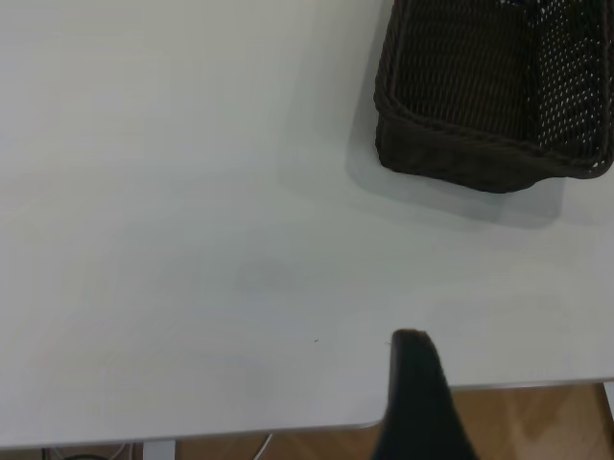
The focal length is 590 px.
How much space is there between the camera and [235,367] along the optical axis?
18.27 inches

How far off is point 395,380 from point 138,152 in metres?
0.481

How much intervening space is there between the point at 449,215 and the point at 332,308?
0.473 ft

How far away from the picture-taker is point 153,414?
444mm

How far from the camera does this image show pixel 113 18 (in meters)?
0.606

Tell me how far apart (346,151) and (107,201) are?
22.2 centimetres

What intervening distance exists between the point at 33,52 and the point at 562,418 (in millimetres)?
1198

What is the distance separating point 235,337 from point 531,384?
24.2 cm

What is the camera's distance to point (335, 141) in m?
0.566

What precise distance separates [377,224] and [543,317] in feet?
0.532

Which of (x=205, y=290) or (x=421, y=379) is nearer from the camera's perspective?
(x=421, y=379)

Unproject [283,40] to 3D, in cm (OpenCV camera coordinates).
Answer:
(-3.1, -20.5, 61.3)

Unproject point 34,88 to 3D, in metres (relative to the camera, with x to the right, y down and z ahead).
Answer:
(-0.263, -0.140, 0.560)

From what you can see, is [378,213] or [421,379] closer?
[421,379]

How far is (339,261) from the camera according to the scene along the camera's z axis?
20.17 inches

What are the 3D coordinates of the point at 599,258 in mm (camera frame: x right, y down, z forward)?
(258, 19, 537)

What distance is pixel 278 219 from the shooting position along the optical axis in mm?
524

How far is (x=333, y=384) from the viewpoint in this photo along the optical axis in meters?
0.465

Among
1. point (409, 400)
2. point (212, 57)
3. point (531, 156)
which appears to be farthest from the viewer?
point (212, 57)

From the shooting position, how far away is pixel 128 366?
45.7 centimetres

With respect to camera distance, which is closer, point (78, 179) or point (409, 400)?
point (409, 400)

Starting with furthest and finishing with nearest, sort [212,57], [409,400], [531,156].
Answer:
[212,57], [531,156], [409,400]

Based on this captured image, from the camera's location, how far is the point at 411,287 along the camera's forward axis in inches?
19.98
